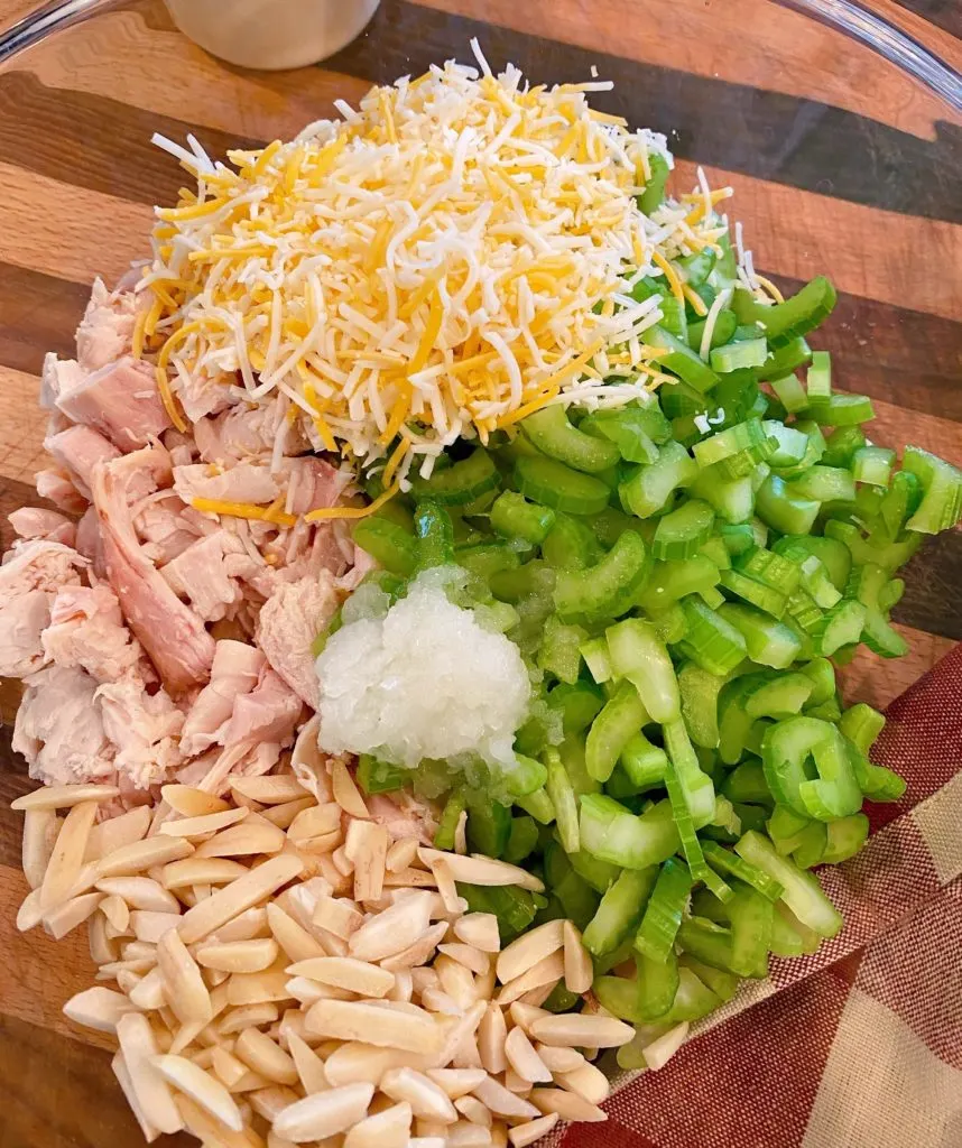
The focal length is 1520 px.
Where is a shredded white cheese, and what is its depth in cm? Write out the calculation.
Pixel: (418, 265)
Edge pixels: (147, 320), (725, 195)
Size in the image = √((725 - 147)² + (320 - 195)²) = 591 px
Actual size ≈ 10.1 cm
Distance = focal length × actual size / size in the image = 1520 × 10.1 / 591 = 26.0 cm
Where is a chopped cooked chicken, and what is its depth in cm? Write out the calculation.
Pixel: (146, 582)
Edge pixels: (109, 463), (185, 687)
Size in the image = √((185 - 109)² + (687 - 463)²) = 237 px
Actual size ≈ 4.2 cm
Distance = focal length × actual size / size in the image = 1520 × 4.2 / 237 = 26.9 cm
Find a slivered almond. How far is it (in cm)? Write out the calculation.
Pixel: (375, 1025)
Edge pixels: (307, 1014), (441, 1038)
Size in the image = √((441 - 307)² + (1038 - 1014)²) = 136 px
Actual size ≈ 2.1 cm
Distance = focal length × actual size / size in the image = 1520 × 2.1 / 136 = 23.5 cm
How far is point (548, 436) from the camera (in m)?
0.258
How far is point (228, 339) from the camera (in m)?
0.262
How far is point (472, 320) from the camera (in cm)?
25.0
